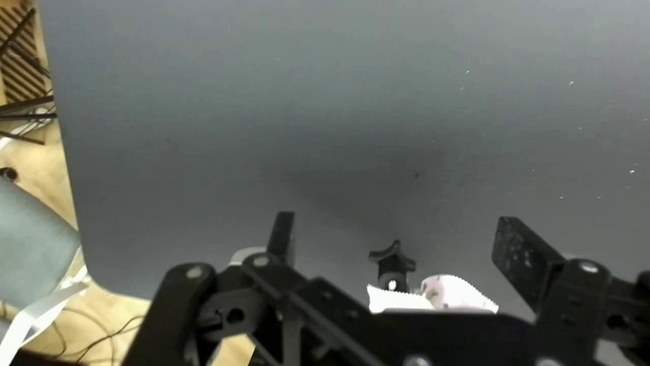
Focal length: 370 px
Depth estimate for point [83, 98], please. [metres]
around 0.550 m

How much more distant than point [202, 287] is point [355, 256]? [metres]
around 0.487 m

which one closer to camera, point [299, 284] or point [364, 291]?
point [299, 284]

Determine whether point [594, 38] is positioned at a distance of less than 0.59 m from the camera.
yes

Give me the range from the camera to point [631, 219]. [metres]
around 0.502 m

